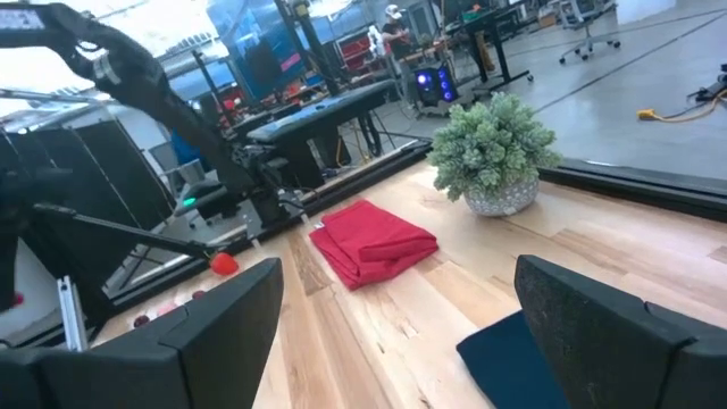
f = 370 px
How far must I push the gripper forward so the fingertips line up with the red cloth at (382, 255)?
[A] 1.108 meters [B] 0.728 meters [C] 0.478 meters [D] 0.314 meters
[D]
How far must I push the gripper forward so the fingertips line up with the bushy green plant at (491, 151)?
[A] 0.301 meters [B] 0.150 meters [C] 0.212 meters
[A]
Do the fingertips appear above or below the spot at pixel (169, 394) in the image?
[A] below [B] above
[B]
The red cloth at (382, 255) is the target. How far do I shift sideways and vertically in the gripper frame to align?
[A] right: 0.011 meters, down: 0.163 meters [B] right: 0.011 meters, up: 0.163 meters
[A]
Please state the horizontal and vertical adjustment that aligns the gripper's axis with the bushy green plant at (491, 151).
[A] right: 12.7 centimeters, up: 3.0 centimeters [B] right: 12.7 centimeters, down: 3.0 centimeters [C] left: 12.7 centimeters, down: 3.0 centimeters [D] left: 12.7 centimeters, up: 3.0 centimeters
[B]
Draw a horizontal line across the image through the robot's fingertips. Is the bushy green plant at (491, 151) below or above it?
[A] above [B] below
[A]
